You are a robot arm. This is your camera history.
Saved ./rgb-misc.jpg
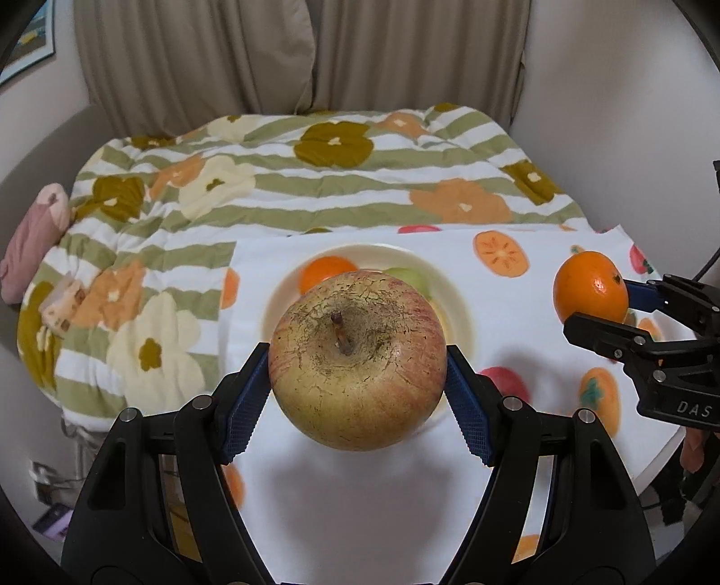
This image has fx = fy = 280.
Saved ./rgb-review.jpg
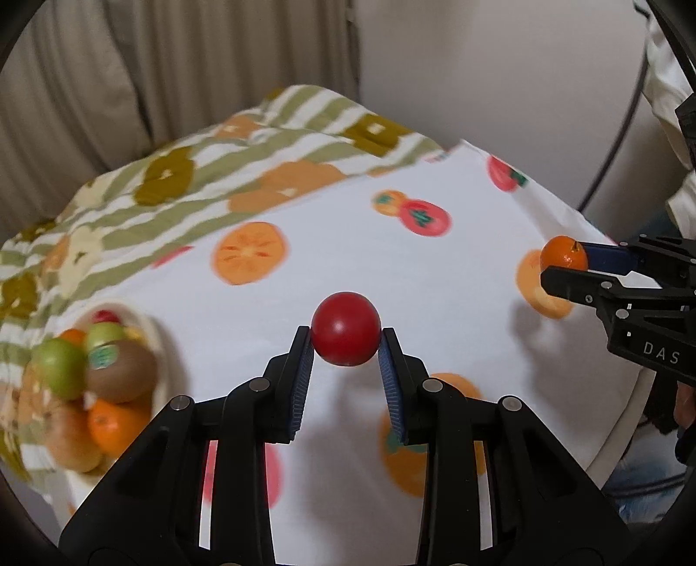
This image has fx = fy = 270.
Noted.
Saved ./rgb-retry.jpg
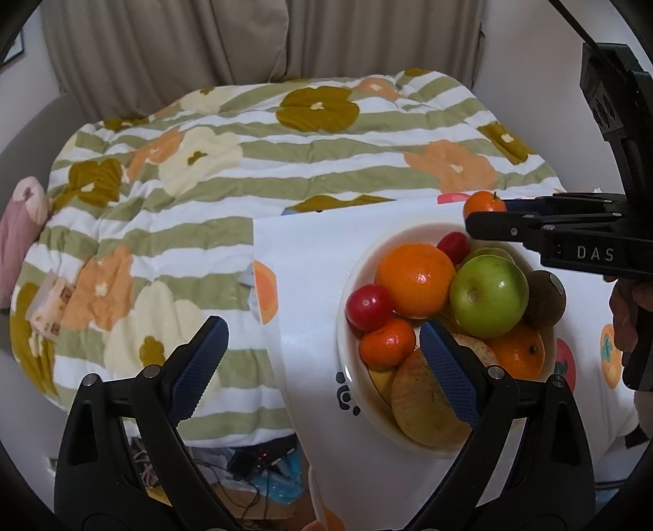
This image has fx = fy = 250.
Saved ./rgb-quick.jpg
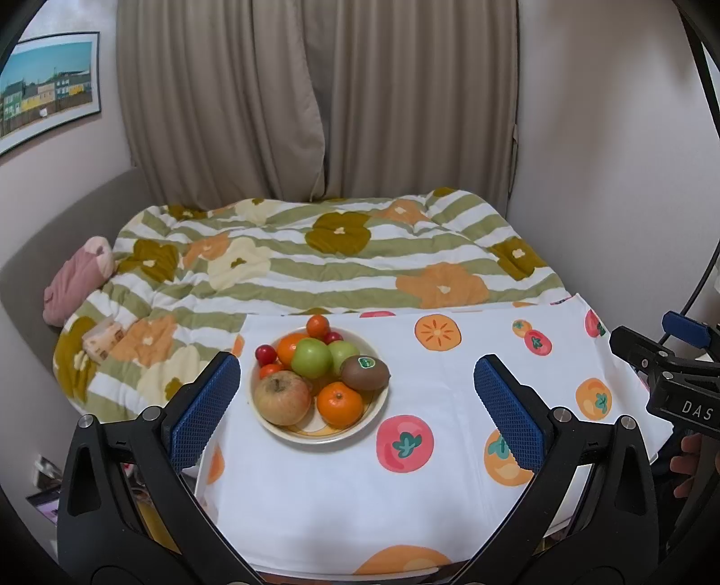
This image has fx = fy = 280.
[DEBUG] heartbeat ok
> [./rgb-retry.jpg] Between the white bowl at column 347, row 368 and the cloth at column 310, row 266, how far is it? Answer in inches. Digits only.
4.1
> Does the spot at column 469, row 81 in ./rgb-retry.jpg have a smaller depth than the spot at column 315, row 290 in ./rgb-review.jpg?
no
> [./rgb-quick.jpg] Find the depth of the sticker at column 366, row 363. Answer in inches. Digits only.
12.9
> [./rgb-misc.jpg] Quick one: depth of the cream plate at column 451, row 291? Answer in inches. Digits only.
10.4
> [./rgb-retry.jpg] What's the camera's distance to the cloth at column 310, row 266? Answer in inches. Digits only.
8.9
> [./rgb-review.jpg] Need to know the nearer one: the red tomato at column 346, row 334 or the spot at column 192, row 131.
red tomato at column 346, row 334
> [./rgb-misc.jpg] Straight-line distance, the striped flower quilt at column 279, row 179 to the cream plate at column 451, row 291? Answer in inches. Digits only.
24.0
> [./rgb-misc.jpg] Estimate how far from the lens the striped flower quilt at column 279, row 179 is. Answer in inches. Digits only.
28.0
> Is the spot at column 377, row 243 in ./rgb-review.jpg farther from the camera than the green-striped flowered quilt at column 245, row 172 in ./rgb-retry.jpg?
no
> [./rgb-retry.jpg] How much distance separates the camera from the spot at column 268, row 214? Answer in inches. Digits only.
20.1
